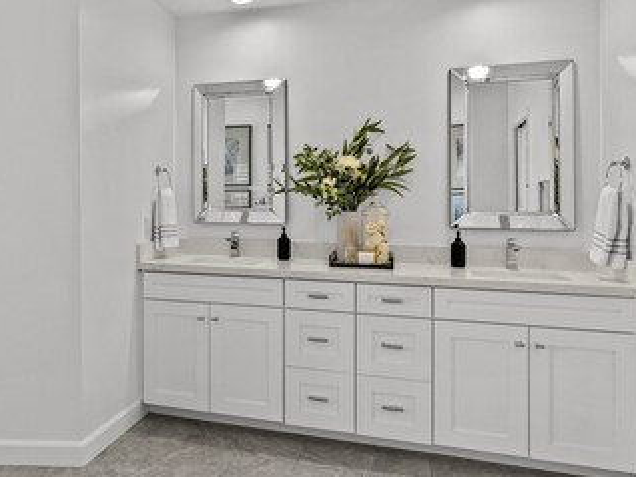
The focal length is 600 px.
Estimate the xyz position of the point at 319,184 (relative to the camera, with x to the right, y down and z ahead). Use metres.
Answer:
(-0.01, -0.30, 3.39)

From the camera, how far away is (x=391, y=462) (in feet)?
9.71

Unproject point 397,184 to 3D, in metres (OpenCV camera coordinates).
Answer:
(0.42, -0.30, 3.48)

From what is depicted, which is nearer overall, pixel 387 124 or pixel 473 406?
pixel 473 406

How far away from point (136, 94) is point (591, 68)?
2.34 meters

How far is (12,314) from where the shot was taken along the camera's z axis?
2573mm

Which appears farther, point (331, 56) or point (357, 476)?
point (331, 56)

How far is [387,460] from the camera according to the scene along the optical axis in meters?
2.98

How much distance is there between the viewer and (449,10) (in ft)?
11.2

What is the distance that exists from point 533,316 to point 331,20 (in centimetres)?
194

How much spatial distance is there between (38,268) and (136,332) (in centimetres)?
76

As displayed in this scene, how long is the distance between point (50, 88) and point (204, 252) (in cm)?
146

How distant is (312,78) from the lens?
11.7ft

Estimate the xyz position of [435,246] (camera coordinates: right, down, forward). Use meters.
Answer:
(0.62, 0.04, 3.48)

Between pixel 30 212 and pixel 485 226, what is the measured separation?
234 centimetres

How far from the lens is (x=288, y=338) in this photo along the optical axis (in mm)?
3077

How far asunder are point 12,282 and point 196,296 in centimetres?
95

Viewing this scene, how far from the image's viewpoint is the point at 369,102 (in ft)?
11.6

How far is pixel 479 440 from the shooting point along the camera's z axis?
2.92 m

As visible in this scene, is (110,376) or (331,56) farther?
(331,56)

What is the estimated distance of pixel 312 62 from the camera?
3.57 m
